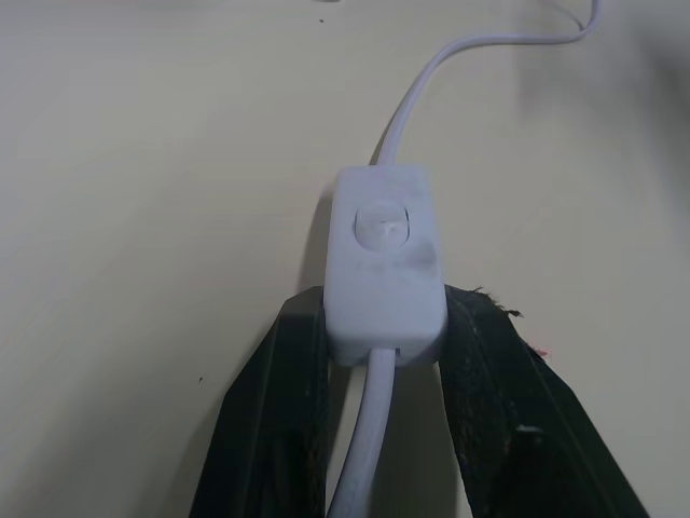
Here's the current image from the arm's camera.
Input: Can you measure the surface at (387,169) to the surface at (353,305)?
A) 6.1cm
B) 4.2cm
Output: B
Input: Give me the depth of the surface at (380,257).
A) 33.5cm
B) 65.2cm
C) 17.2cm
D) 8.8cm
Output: D
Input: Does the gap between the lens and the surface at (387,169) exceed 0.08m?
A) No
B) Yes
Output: B
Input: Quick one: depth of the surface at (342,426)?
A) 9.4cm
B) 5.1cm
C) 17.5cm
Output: A
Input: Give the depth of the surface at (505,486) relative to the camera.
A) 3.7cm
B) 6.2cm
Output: B
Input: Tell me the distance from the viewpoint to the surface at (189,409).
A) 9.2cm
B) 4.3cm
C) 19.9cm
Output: A
